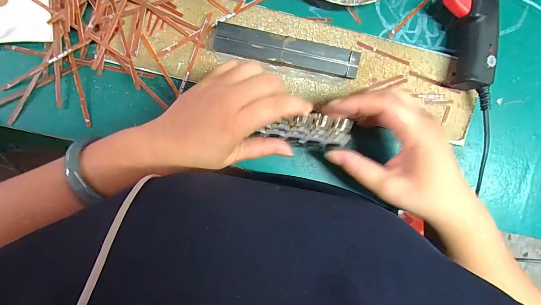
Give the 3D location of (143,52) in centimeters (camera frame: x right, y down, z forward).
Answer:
(-12.7, -9.9, 25.6)

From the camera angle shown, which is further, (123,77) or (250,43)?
(123,77)

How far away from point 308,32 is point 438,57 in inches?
5.61

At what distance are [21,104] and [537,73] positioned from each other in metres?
0.561

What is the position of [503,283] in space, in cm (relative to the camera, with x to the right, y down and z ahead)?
(19.0, 10.7, 21.2)

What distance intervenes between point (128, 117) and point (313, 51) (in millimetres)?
203

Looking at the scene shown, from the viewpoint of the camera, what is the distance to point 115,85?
0.271 metres

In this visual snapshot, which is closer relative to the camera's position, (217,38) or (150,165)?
(150,165)

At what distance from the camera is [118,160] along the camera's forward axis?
0.202 meters

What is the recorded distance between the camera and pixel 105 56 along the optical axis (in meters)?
0.257

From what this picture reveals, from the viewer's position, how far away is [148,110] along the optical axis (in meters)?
0.276

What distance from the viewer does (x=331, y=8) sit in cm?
27.2

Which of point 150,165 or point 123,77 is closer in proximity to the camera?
point 150,165

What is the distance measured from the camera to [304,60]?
0.809 ft

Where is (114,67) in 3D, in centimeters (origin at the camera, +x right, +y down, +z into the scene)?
(-16.2, -8.8, 26.6)

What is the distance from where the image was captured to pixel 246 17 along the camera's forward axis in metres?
0.260

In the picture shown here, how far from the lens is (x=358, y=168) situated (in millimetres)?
221

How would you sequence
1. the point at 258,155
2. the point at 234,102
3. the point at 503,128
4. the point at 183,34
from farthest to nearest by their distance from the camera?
the point at 503,128 → the point at 183,34 → the point at 258,155 → the point at 234,102

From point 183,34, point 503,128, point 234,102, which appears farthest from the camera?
point 503,128

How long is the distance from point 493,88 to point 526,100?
3.7cm

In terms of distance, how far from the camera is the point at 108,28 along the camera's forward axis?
24.9 centimetres

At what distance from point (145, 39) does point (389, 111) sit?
0.235 m

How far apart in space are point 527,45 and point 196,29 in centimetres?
36.0
